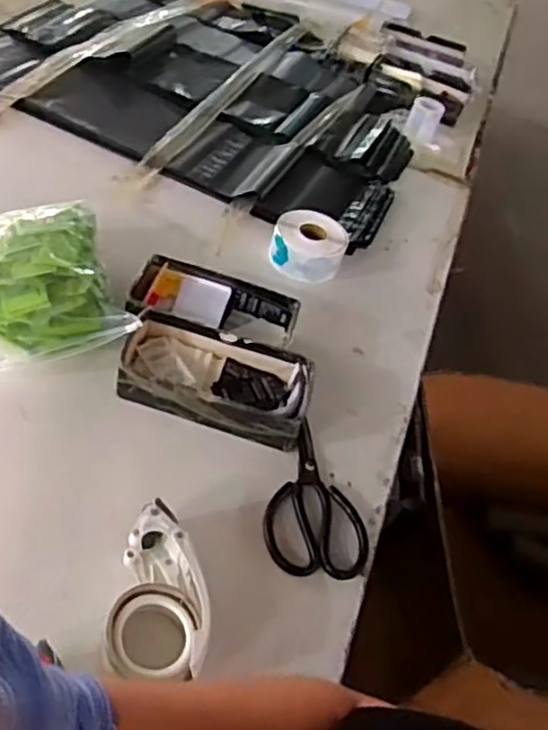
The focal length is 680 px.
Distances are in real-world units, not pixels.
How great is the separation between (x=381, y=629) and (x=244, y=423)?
644 mm

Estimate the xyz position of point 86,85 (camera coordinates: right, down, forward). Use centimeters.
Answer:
(-34.3, -51.3, 119.5)

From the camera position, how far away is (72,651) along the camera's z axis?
1.918 feet

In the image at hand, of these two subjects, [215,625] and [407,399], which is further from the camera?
[407,399]

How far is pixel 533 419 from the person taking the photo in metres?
1.554

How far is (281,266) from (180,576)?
1.577 ft

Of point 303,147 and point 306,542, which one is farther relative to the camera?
point 303,147

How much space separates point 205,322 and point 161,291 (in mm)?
72

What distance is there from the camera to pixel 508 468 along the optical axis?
1.624 meters

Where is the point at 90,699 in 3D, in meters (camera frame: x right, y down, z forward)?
(-0.079, 0.143, 0.298)

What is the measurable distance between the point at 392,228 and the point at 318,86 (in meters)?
0.438

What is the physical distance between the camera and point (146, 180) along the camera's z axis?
1072mm

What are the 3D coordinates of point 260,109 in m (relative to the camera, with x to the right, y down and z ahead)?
(-0.026, -0.484, 1.267)

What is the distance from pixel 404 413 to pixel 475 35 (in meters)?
1.433

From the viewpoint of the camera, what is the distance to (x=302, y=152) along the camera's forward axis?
1201 millimetres

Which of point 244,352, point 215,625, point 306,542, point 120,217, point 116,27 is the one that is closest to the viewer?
point 215,625

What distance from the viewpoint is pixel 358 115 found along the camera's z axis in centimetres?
130.6

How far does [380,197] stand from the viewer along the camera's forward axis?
116.0 centimetres

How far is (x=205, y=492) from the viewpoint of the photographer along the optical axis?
73.6 cm

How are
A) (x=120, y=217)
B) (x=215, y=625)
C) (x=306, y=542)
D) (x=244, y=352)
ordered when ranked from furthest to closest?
(x=120, y=217), (x=244, y=352), (x=306, y=542), (x=215, y=625)

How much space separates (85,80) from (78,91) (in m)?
0.038

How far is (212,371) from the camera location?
2.704 feet
